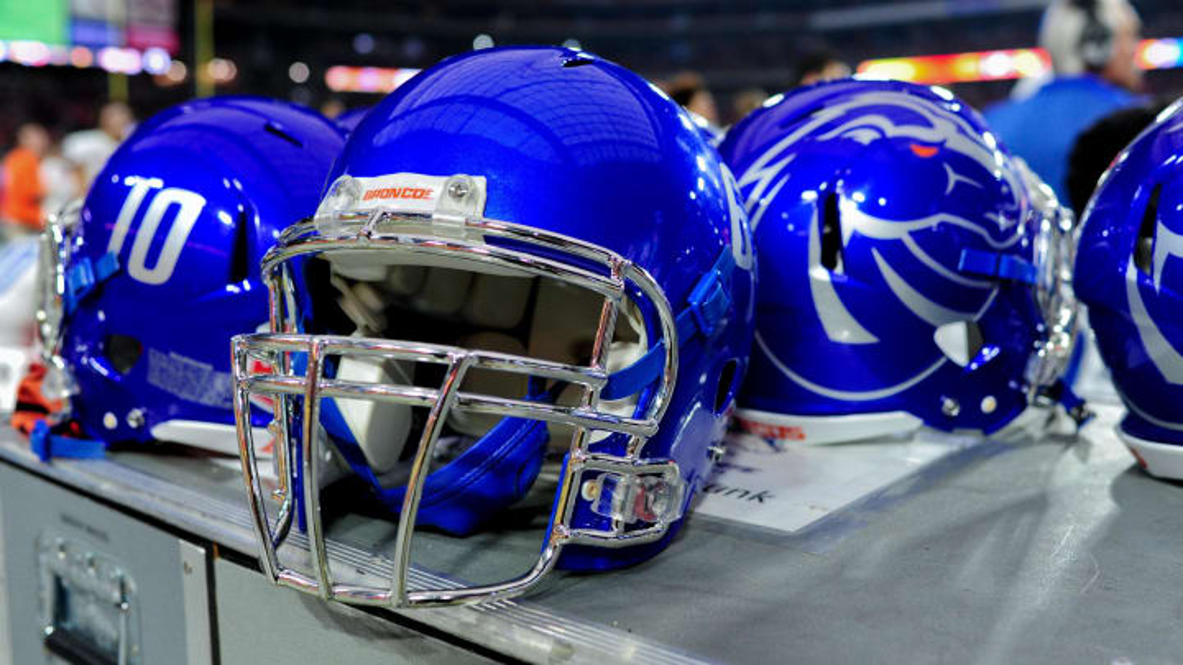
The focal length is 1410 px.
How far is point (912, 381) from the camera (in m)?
0.90
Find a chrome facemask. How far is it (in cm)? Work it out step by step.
Location: (444, 399)
Endpoints: (237, 393), (667, 399)
Apparent size = √((667 − 237)² + (399 − 393)²) = 430 px
Actual size ≈ 20.8 cm
Depth = focal length × actual size ÷ apparent size = 1410 × 20.8 ÷ 430 = 68.2 cm
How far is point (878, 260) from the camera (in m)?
0.88
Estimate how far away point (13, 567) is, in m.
0.91
